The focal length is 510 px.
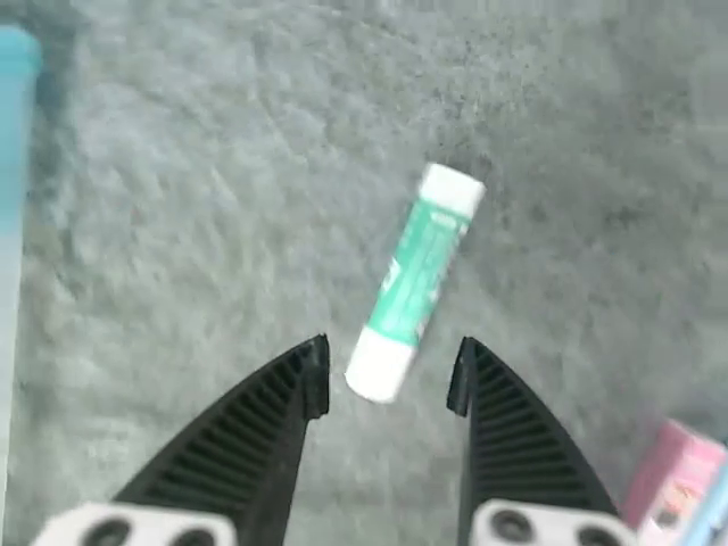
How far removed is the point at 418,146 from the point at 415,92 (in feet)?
0.061

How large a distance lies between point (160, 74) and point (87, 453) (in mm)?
146

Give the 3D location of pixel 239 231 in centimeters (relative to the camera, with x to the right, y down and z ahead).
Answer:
(-5.0, -1.5, 18.9)

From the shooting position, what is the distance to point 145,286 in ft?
0.628

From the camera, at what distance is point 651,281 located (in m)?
0.194

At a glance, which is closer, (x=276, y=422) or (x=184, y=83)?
(x=276, y=422)

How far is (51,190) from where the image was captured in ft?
0.609

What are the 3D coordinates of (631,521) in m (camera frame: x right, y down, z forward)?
(0.104, 0.100, 0.207)

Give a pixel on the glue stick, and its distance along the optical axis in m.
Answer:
(415, 279), 0.191 m

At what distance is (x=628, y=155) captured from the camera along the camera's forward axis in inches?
7.40

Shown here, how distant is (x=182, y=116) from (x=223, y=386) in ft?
0.331

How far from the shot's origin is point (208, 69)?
0.182 meters

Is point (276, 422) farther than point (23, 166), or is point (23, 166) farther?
point (23, 166)

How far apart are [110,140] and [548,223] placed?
16.2 centimetres

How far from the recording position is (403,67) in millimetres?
182

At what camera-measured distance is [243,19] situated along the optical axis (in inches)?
7.09

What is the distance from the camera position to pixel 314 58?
0.181 metres
